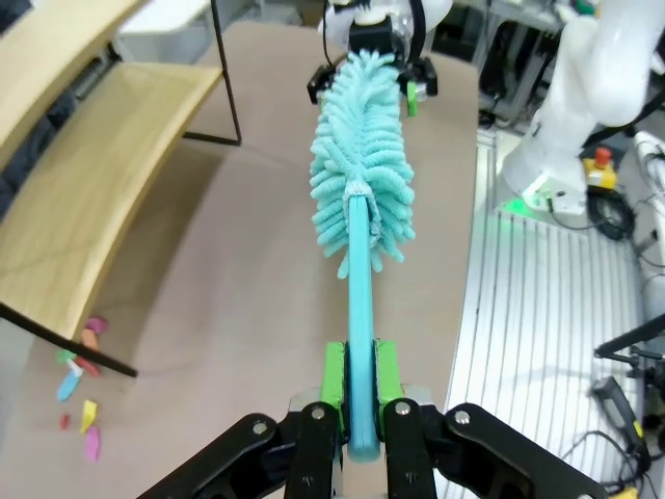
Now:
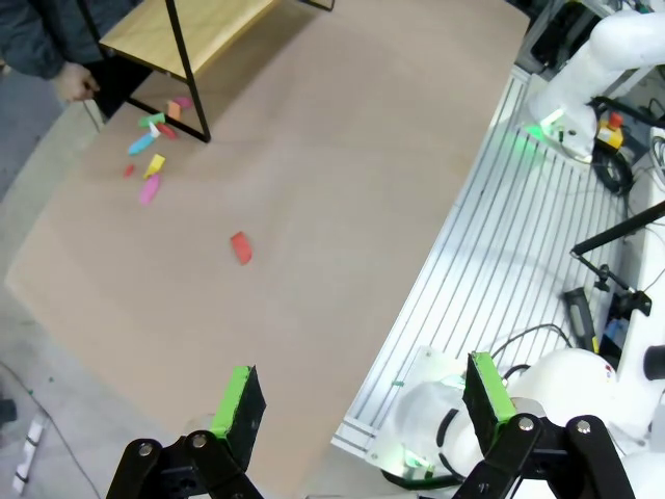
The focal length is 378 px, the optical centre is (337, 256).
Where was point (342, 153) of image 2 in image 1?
[298, 354]
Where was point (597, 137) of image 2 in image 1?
[588, 184]
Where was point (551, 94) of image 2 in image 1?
[528, 157]
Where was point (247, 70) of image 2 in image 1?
[158, 261]
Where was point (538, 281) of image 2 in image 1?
[563, 388]
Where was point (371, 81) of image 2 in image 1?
[311, 236]
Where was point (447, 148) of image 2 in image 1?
[427, 300]
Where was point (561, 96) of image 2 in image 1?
[541, 158]
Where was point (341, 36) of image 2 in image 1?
[260, 179]
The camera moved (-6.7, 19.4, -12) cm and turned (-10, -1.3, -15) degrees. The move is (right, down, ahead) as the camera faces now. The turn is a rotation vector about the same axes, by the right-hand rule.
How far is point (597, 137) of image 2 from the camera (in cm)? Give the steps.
Match in image 1: (588, 184)
Lens distortion: too large to triangulate
Estimated depth ≈ 82.9 cm
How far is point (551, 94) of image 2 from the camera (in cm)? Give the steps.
Match in image 1: (528, 157)
Lens distortion: too large to triangulate
Estimated depth ≈ 77.3 cm
